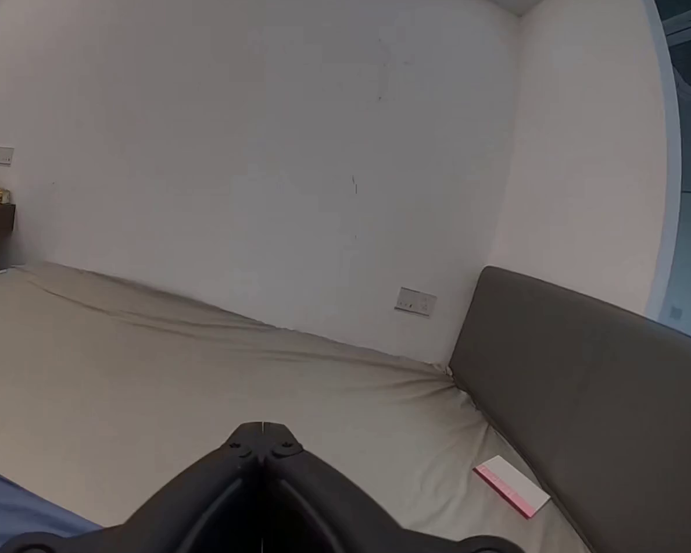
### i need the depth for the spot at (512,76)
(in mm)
1333 mm

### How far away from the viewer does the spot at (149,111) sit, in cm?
111.1 cm

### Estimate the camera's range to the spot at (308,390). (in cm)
91.8 cm

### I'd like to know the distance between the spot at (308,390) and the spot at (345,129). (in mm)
994 mm

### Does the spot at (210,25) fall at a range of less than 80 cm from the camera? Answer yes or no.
no

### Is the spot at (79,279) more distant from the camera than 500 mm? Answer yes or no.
yes

